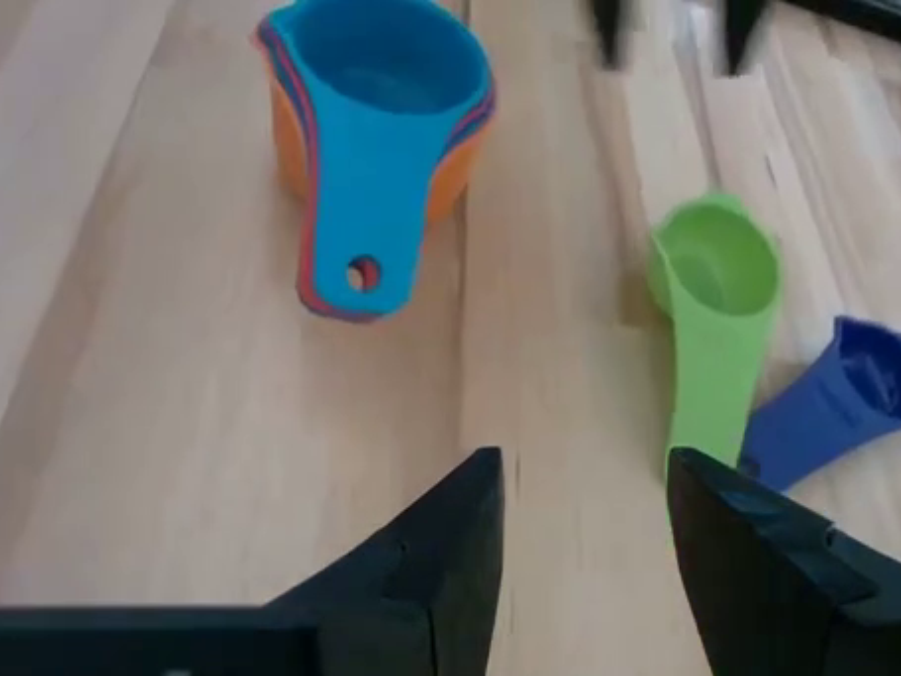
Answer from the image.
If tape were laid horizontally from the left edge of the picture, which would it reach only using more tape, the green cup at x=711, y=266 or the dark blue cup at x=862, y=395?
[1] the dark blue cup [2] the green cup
[1]
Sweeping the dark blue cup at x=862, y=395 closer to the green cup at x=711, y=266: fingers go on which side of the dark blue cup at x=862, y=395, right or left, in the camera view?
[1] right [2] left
[1]
